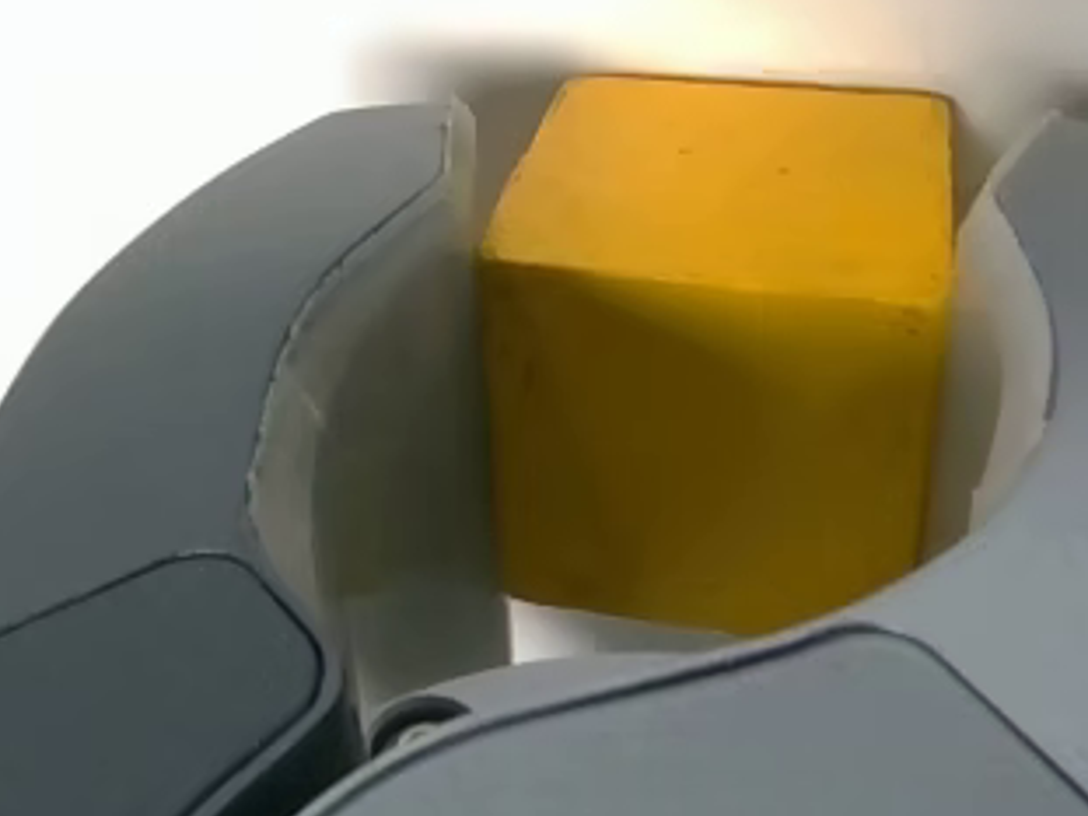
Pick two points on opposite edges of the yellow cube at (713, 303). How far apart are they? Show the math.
Physical size ~ 5.5 cm
Opposite edges: (693, 630), (728, 81)
Size in the image = sqrt((728 - 693)**2 + (630 - 81)**2) = 550 px
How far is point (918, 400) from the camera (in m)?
0.111
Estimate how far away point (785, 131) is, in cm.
13.4
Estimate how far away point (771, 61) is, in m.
0.145
